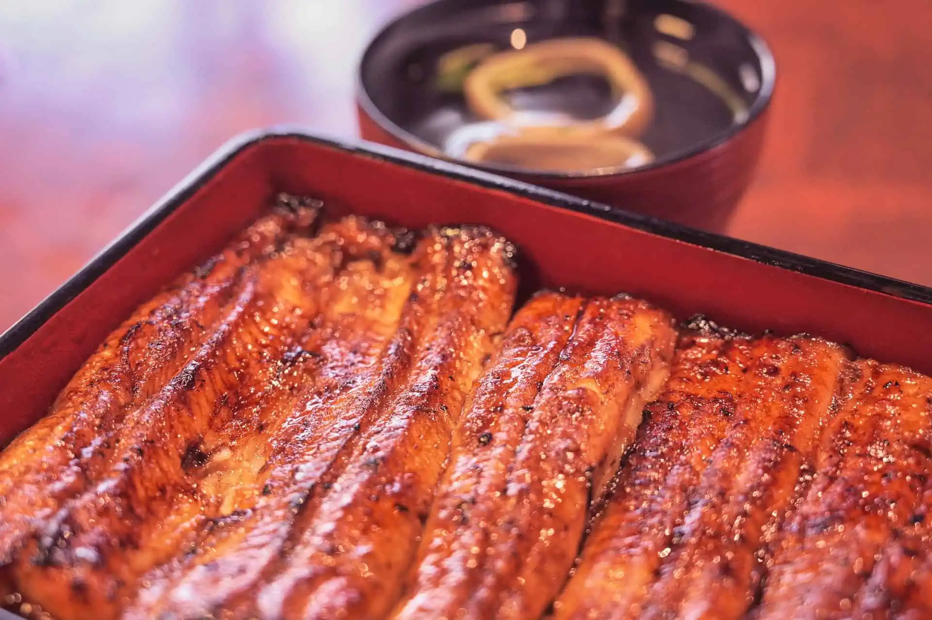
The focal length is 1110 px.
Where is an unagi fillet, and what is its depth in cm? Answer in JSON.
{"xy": [357, 455], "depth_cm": 20.8}
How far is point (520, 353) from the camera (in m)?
0.227
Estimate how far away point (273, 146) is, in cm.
25.7
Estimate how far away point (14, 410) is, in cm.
21.5
